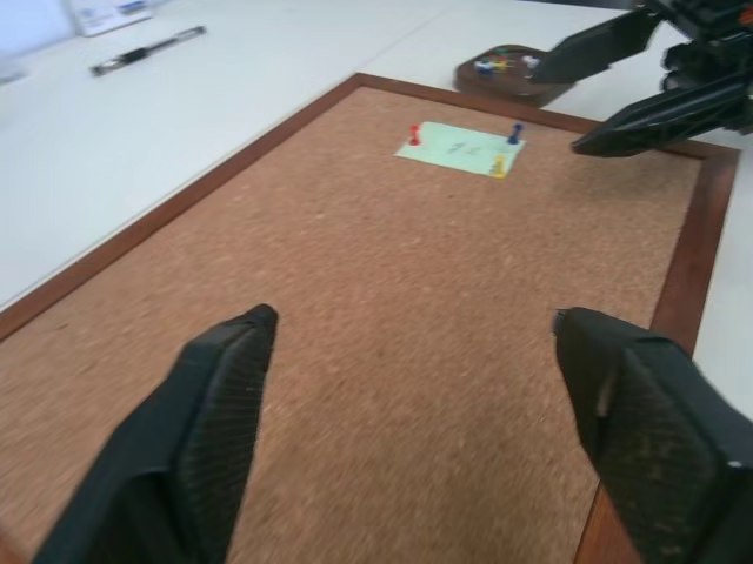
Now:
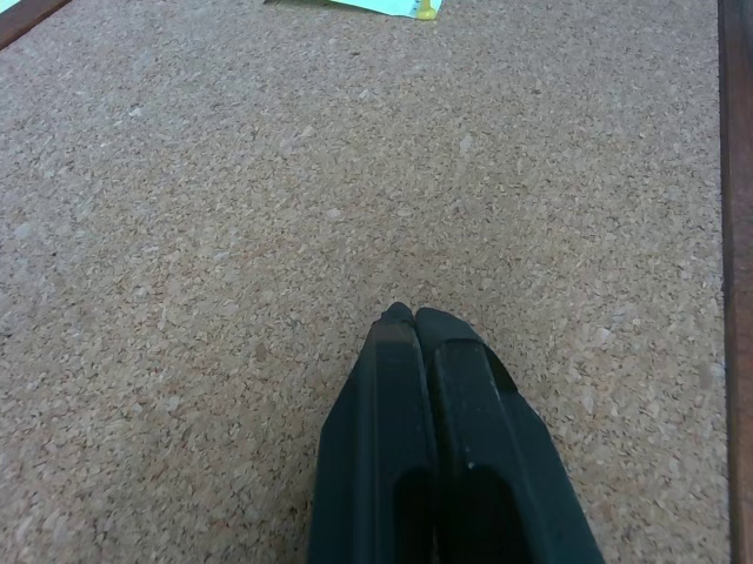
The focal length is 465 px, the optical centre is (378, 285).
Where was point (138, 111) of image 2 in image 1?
[321, 215]
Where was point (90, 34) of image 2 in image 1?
[293, 164]
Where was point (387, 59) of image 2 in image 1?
[470, 202]
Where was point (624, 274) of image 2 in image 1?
hidden
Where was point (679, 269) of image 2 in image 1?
hidden
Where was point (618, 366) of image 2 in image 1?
hidden
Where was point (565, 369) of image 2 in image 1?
[537, 386]
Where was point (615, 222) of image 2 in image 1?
hidden
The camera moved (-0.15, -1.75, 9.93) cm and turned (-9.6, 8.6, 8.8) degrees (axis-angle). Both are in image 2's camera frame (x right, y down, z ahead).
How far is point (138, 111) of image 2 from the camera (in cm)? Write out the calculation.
Match in image 1: (321, 215)
Lens distortion: small
Without the rotation = (321, 215) rotated by (9.6, -8.6, -8.8) degrees = (227, 145)
Disparity in x = 227 - 138 = 89 px
Pixels from centre = 227 - 378 = -151 px
Depth = (focal length × move right - pixels from centre × move ahead) / disparity = (465 × (-0.15) - (-151) × 9.93) / 89 = (-69.75 - (-1499.43)) / 89 = 1429.68 / 89 = 16.1 cm
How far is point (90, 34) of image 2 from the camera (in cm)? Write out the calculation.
Match in image 1: (293, 164)
Lens distortion: too large to triangulate
Estimated depth ≈ 18.2 cm
